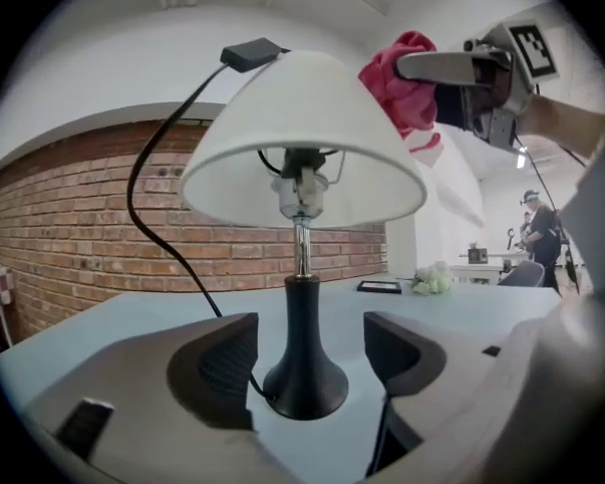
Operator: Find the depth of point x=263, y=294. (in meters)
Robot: Estimated at 0.489 m.
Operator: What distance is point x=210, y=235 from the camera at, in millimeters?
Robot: 495 mm, roughly.
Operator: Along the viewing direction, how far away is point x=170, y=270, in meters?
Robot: 0.430 m.
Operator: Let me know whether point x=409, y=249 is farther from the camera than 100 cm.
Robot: no
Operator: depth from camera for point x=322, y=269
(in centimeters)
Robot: About 66.5 cm.
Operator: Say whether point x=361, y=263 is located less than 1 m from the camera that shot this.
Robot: yes
